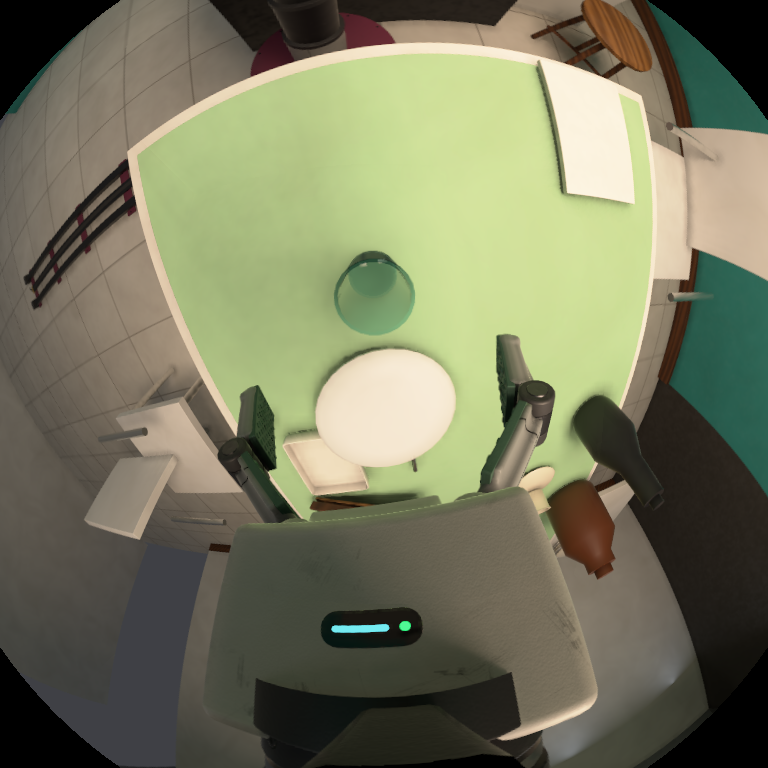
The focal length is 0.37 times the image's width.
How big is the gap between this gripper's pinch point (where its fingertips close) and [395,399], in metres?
0.316

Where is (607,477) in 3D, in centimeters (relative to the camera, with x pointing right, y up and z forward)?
(235.9, -98.7, 218.7)

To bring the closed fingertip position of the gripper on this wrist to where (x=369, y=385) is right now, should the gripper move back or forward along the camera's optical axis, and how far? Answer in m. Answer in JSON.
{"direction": "forward", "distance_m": 0.292}

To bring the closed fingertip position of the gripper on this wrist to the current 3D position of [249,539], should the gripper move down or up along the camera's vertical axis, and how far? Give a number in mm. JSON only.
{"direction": "down", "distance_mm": 43}

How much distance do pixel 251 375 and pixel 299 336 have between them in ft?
0.412

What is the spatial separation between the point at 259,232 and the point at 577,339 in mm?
598

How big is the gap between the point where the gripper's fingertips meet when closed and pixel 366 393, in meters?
0.300

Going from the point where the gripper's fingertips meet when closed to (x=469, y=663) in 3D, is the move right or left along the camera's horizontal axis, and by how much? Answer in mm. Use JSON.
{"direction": "right", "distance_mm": 18}

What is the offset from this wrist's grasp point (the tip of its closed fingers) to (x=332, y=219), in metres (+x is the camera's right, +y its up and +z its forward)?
(-0.069, 0.227, 0.185)

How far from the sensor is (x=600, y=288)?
405 mm

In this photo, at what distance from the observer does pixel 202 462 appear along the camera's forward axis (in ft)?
3.239

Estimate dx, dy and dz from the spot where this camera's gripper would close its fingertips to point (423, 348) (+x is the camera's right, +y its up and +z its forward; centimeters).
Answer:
(7.0, 5.5, 30.5)

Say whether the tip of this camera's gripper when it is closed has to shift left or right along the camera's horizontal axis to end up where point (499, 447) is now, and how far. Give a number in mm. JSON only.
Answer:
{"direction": "right", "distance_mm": 41}

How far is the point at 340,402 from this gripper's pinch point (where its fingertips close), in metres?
0.309

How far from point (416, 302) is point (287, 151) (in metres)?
0.304

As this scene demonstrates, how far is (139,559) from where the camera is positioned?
100.33 inches

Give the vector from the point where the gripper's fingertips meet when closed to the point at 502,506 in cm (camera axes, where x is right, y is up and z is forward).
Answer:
(3.0, -3.1, -10.5)

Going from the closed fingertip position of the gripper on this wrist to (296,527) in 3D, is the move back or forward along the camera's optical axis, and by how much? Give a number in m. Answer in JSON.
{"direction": "back", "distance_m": 0.099}

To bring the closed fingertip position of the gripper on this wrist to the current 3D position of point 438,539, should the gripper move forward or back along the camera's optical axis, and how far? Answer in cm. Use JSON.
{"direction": "back", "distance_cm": 10.7}

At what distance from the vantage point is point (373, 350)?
17.31 inches
